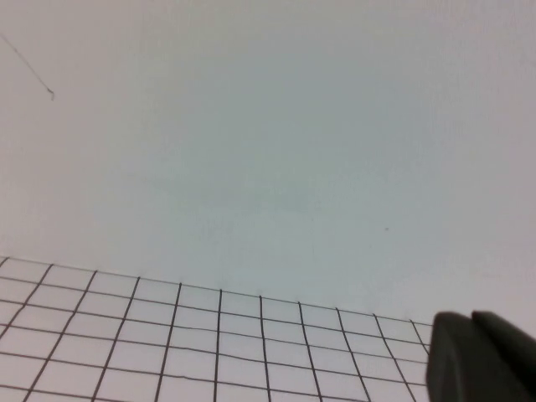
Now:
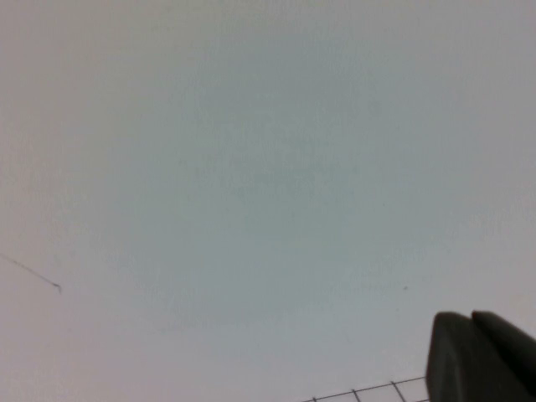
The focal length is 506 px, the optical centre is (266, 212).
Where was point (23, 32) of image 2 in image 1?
out of view
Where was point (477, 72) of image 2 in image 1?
out of view
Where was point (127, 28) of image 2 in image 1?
out of view
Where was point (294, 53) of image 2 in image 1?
out of view
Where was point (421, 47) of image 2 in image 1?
[534, 7]
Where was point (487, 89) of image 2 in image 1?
out of view
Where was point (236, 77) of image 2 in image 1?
out of view
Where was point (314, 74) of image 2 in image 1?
out of view
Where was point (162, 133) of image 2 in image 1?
out of view
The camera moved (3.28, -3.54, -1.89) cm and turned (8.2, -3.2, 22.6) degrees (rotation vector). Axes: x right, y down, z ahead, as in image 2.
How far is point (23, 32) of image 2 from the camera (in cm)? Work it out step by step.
Same point in image 1: out of view, so can't triangulate
Depth ≈ 34.7 cm
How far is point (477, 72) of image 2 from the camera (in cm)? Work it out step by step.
Same point in image 1: out of view, so can't triangulate
Depth ≈ 43.0 cm
